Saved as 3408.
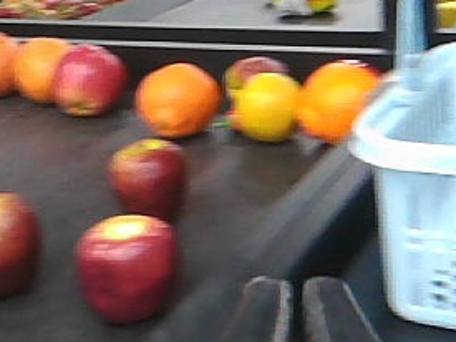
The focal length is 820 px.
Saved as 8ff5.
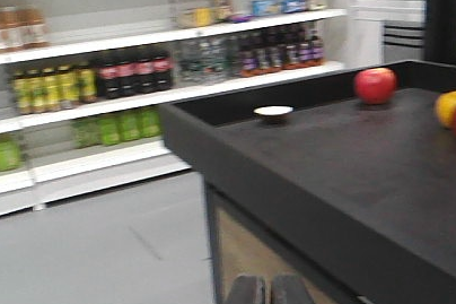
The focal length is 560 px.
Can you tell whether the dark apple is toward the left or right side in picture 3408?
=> left
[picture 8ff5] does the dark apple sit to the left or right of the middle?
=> right
